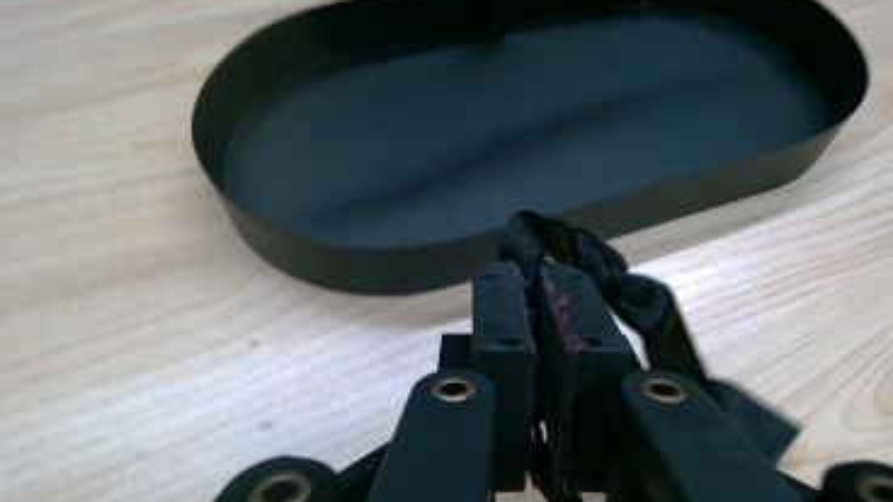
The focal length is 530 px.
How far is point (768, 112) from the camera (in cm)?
25.7
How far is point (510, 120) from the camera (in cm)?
24.8
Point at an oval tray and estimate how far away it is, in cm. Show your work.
Pixel: (421, 112)
Edge pixels: (218, 187), (846, 30)
Span in the image = √((846 - 218)² + (187 - 30)²) = 647 px
True span ≈ 29.8 cm
Depth = focal length · true span / span in the image = 530 · 29.8 / 647 = 24.4 cm
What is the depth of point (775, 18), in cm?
28.0
